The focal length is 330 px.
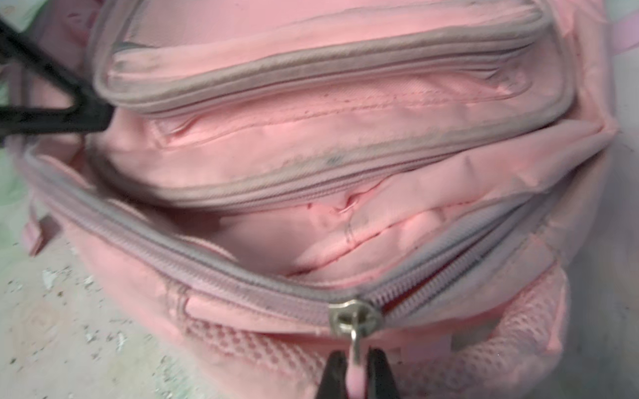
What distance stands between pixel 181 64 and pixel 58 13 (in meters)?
0.096

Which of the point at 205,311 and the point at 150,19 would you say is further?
the point at 150,19

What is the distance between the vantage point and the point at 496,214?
0.119 metres

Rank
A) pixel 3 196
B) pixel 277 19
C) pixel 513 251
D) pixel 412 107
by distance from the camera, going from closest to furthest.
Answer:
pixel 513 251, pixel 412 107, pixel 277 19, pixel 3 196

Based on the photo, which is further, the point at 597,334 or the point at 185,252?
the point at 597,334

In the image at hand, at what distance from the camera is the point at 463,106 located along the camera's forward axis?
0.465ft

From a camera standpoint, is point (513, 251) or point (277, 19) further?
point (277, 19)

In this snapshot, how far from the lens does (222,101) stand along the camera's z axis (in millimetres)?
149

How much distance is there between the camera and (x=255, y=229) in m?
0.155

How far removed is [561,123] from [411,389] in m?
0.131

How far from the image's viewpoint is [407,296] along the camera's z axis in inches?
4.39

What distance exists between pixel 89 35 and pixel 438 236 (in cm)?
20.2

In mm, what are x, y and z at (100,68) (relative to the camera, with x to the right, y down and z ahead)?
(-102, -58, 166)

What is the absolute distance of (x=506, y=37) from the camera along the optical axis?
129 millimetres

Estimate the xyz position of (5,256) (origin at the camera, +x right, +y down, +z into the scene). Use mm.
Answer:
(-222, 37, 266)

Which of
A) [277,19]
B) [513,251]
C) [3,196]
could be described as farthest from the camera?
[3,196]

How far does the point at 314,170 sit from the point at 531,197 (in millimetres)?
87

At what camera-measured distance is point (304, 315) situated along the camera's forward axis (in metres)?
0.112

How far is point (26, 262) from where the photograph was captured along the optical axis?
0.260 meters

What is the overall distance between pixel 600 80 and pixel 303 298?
19.6 centimetres

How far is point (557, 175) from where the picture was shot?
127 mm

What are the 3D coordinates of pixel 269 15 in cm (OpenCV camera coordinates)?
(-2.5, -8.8, 16.9)

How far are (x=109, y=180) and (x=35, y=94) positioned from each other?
0.172ft
